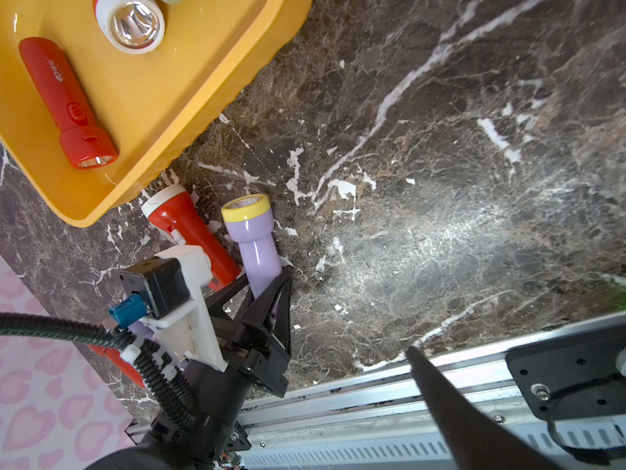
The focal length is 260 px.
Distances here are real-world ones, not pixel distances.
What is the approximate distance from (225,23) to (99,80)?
0.587 ft

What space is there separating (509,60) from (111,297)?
582 mm

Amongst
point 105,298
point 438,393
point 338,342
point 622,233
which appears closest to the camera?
point 438,393

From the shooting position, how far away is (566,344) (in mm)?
198

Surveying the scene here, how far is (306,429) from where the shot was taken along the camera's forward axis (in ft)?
1.111

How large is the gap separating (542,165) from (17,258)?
837mm

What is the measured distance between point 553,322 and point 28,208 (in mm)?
753

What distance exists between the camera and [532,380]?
0.693ft

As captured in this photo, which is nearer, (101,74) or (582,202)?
(582,202)

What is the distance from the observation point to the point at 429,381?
7.9 centimetres

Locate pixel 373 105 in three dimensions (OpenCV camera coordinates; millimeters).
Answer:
(51, -101, 220)

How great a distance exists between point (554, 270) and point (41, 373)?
871mm

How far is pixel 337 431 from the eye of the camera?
32.1 centimetres

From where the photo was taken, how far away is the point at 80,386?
604 mm

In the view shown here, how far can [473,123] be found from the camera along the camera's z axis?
0.639ft

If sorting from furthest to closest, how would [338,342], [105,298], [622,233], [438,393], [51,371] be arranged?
[51,371], [105,298], [338,342], [622,233], [438,393]

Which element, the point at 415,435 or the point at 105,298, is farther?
the point at 105,298

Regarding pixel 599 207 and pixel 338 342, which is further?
pixel 338 342

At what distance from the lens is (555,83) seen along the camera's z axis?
17.2 centimetres

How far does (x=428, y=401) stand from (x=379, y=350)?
200mm

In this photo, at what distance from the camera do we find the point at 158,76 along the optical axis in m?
0.263

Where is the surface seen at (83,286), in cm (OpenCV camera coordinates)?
(-40.4, 8.4, 47.2)

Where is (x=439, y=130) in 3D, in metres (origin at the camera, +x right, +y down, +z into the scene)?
(0.100, -0.077, 0.204)
